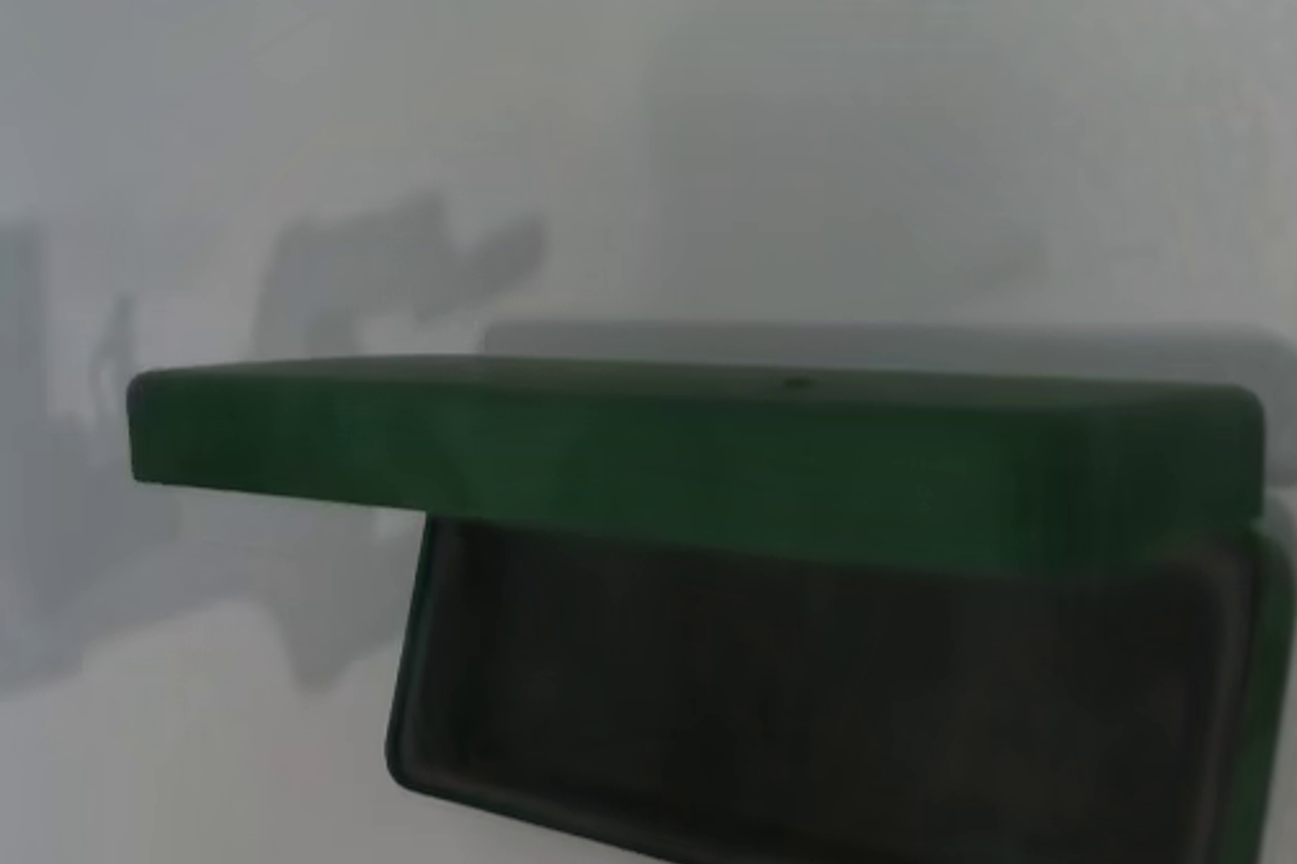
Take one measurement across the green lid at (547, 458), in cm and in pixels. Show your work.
Physical size ~ 16.2 cm
Edges: (133, 444), (1262, 484)
Size in the image = sqrt((1262 - 133)**2 + (484 - 444)**2) = 1130 px
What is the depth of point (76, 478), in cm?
37.6
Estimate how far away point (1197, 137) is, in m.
0.23
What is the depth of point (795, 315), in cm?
26.4
